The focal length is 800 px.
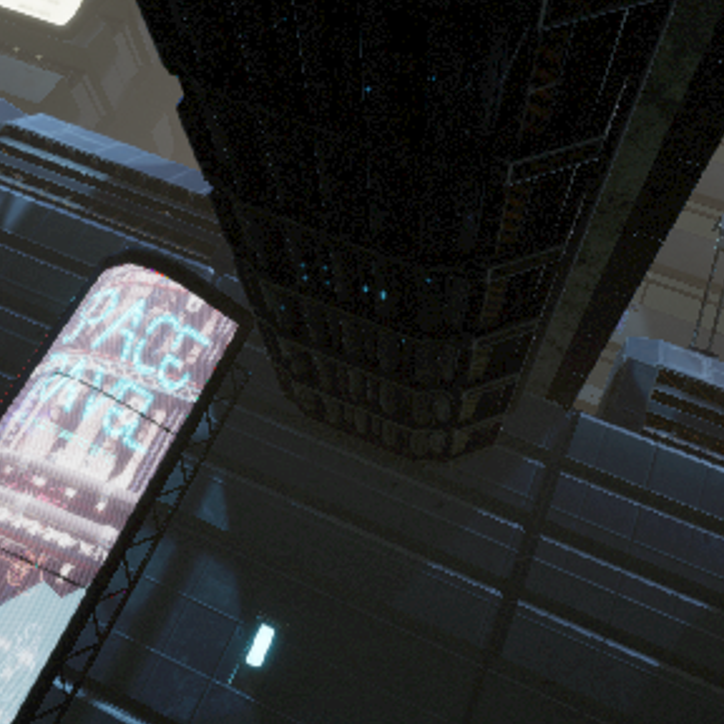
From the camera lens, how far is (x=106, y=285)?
1336 cm

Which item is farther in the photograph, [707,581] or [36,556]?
[36,556]

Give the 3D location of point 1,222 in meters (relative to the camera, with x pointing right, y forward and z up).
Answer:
(-6.04, 13.66, 2.43)

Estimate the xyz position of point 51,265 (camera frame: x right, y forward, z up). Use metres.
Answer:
(-5.06, 13.35, 1.67)

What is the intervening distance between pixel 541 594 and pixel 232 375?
5.32 meters

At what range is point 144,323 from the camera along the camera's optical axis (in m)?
12.8

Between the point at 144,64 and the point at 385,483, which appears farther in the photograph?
the point at 144,64

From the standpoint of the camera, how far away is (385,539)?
11.6 m

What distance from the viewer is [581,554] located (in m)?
11.3

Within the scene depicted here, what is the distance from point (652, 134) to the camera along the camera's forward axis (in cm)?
658

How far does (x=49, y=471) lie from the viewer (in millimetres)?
12238

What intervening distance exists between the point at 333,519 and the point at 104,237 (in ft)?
19.9

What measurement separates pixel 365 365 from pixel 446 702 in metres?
4.91

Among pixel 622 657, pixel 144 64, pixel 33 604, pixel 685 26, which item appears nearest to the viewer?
pixel 685 26

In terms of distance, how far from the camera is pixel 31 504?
12.1 m

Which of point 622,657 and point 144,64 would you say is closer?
point 622,657

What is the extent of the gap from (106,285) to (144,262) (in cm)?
189

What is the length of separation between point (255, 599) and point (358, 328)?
200 inches

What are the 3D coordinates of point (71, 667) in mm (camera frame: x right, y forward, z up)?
(-3743, 11240, -3870)

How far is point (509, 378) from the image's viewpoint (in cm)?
856

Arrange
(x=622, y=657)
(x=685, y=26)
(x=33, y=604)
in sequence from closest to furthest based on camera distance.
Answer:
(x=685, y=26), (x=622, y=657), (x=33, y=604)

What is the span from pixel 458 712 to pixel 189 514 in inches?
174

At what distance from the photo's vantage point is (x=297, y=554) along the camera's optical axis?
11420mm
